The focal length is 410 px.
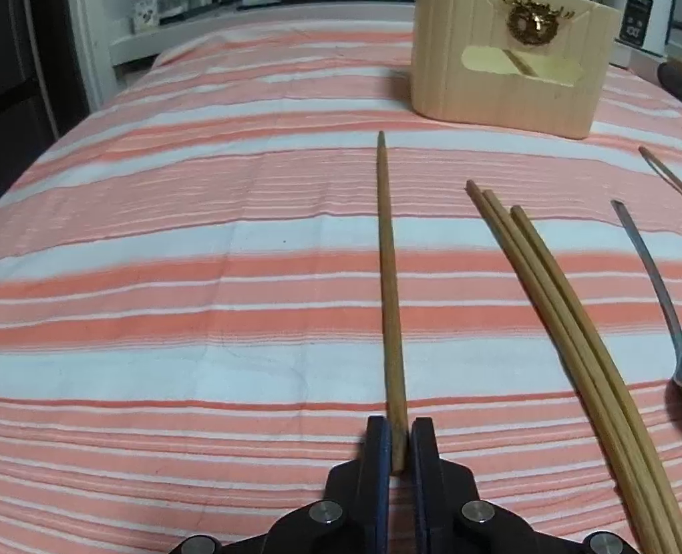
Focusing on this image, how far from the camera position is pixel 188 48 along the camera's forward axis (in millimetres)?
615

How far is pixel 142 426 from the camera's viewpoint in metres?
0.128

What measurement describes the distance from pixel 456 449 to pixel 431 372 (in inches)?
1.20

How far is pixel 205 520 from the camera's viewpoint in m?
0.103

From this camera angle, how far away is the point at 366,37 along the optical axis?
58.3 cm

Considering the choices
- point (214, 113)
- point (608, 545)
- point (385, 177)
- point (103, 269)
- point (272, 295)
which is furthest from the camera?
point (214, 113)

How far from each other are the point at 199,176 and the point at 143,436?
180mm

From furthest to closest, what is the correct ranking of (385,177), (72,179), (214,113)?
(214,113) > (72,179) > (385,177)

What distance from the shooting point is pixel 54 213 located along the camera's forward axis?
0.251m

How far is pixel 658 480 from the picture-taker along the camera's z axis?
9.4 centimetres

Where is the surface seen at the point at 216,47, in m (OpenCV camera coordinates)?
(-0.221, -0.392, 0.603)

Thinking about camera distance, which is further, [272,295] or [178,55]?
[178,55]

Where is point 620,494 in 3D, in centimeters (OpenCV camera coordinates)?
(8.9, 6.8, 9.6)

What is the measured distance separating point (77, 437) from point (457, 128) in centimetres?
30.8

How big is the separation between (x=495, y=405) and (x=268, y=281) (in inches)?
4.18

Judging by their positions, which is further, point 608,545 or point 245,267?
point 245,267

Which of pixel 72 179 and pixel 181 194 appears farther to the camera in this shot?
pixel 72 179

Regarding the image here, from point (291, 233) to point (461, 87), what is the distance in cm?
19.5

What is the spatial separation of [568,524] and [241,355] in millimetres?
126

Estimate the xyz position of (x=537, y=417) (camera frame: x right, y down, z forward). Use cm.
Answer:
(6.6, 4.7, 12.2)

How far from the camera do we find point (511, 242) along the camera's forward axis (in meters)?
0.188

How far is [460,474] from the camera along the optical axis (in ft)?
0.296

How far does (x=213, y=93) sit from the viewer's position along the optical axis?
40.3 cm
